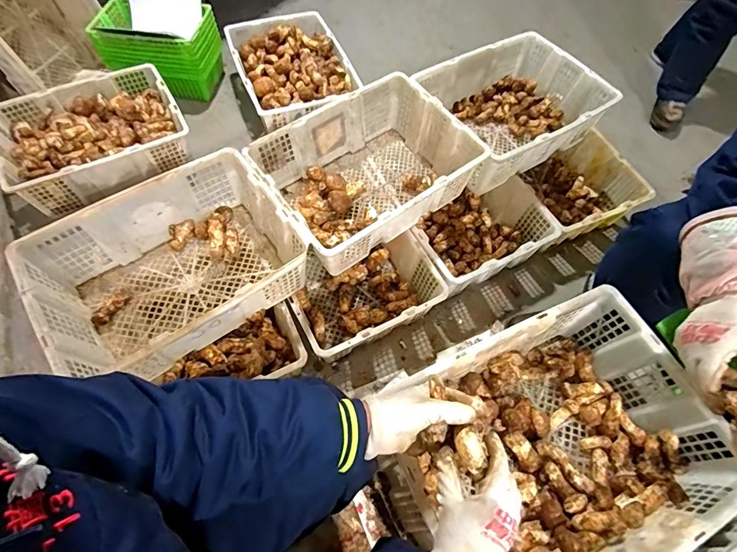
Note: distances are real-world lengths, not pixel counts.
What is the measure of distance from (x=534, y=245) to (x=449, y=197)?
0.253 m

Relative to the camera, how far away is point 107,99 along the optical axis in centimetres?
120.8

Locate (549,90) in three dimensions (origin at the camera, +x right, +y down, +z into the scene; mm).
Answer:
(576, -592, 1244)

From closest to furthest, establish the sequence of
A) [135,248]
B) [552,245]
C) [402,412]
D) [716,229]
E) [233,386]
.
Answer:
[233,386]
[402,412]
[716,229]
[135,248]
[552,245]

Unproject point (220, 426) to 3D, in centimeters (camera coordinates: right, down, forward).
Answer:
(-13.5, 13.7, 35.6)

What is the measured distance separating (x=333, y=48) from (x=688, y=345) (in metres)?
1.362

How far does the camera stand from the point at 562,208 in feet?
3.959

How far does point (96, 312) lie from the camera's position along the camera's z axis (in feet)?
2.709

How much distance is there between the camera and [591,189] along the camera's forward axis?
1.265 meters

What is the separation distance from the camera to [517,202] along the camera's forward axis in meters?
1.181

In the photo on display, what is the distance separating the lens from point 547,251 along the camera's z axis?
3.987 feet

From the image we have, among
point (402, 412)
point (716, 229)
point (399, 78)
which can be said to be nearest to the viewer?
point (402, 412)

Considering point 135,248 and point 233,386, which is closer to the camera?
point 233,386

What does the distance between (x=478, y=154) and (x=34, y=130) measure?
130.4cm

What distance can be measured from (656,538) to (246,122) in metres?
1.556

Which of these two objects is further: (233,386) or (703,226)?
(703,226)

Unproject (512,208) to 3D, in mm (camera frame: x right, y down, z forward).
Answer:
(441, -205, 1193)

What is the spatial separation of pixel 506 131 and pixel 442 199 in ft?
1.220

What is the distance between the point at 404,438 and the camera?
453 millimetres

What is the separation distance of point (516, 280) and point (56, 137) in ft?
4.606

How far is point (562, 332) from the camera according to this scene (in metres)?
0.805

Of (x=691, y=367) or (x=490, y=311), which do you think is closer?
(x=691, y=367)

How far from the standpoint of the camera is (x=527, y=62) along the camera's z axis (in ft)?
4.091
